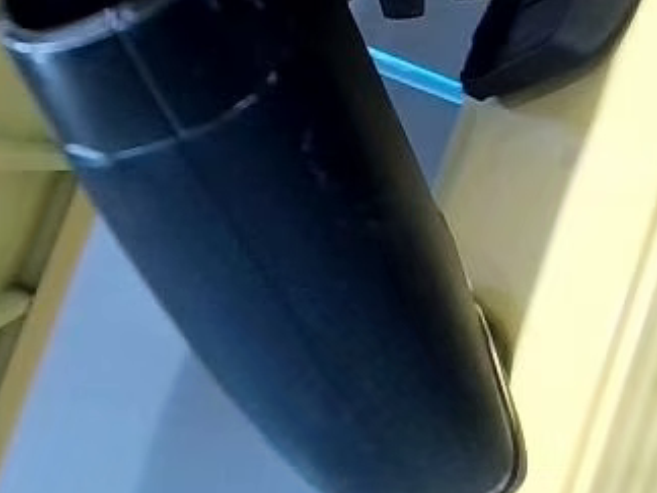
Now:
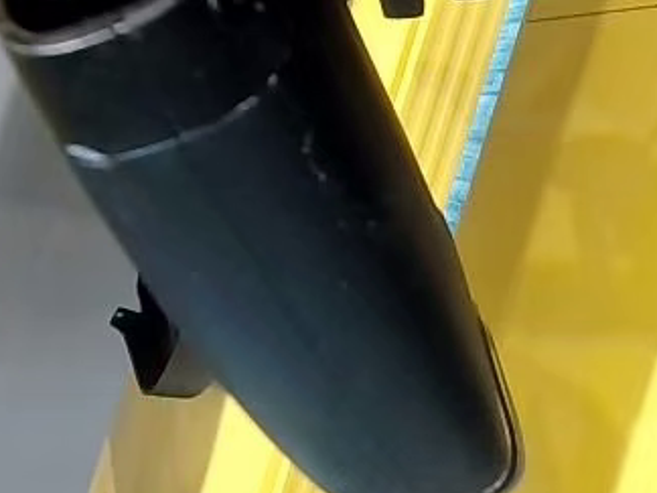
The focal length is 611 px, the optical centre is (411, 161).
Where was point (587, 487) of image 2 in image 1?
out of view
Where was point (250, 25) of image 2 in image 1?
on the gripper
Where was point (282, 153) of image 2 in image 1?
on the gripper
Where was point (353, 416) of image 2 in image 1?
on the gripper
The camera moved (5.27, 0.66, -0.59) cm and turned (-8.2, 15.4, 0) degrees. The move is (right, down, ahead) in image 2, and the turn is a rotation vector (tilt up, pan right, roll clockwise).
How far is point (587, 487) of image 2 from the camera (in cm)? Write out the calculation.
Match in image 1: out of view, so can't triangulate
Estimated depth ≈ 55.1 cm
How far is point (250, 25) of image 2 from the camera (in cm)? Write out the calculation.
Match in image 1: it moves with the camera, so can't triangulate
Estimated depth ≈ 5.4 cm
